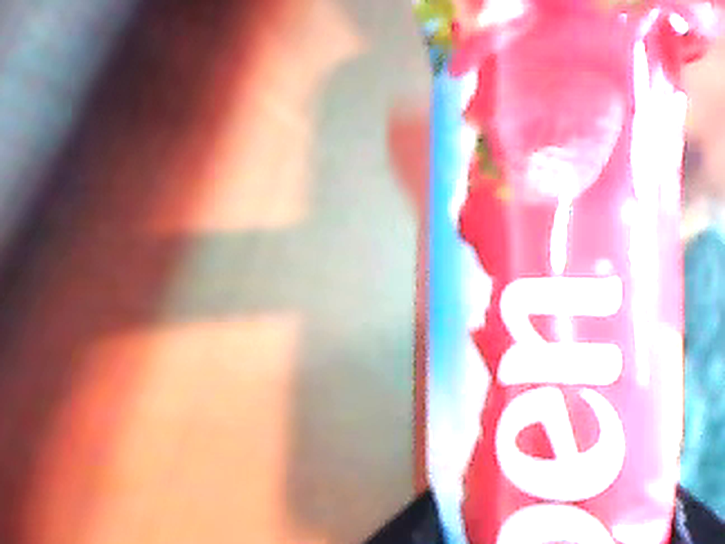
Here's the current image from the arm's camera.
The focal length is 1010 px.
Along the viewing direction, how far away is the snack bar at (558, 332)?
Approximately 114 mm.

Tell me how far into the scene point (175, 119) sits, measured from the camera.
Point (175, 119) sits about 184 mm away.

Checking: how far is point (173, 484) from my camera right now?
Somewhere near 169 mm.

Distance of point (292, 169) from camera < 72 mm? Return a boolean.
false

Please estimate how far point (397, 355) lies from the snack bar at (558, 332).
My estimate is 58 mm.

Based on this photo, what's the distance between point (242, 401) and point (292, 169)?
About 41 mm apart.

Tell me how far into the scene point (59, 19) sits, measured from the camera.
About 191 mm.

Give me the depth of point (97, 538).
Close to 168 mm.

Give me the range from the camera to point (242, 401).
It's about 171 mm away.

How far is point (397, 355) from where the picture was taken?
Estimated at 169 mm.

